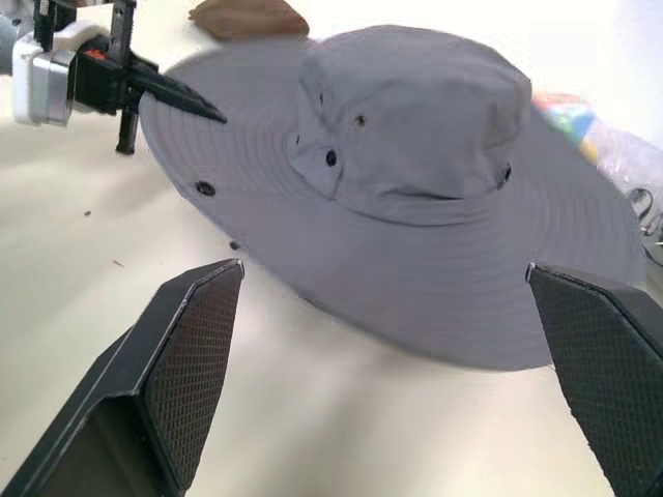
<question>how far is the point at (238, 162) from the point at (547, 254) in real life
I need it in cm. A rough figure will do. Digits only.</question>
<answer>17</answer>
<question>Distance of the point at (125, 54) from the lens in cm? A rough figure will do. Digits only.</question>
<answer>24</answer>
<question>Estimate the distance between the camera and the point at (580, 326). I need it in cm. A rough figure will do. Digits only.</question>
<answer>8</answer>
<question>The point at (238, 162): less than 10 centimetres from camera? (Y/N)</question>
<answer>N.</answer>
<question>Not the pixel distance, the real one: how far is the point at (580, 326) from the point at (125, 54) in cm? A rough figure will do. Digits only.</question>
<answer>27</answer>
<question>Tell me the distance from the viewpoint to the point at (547, 254). I need it in cm. A rough figure will do. Digits only.</question>
<answer>21</answer>
<question>The point at (184, 281) from the point at (22, 18), distance in cm? A rough figure will do. Digits only.</question>
<answer>24</answer>
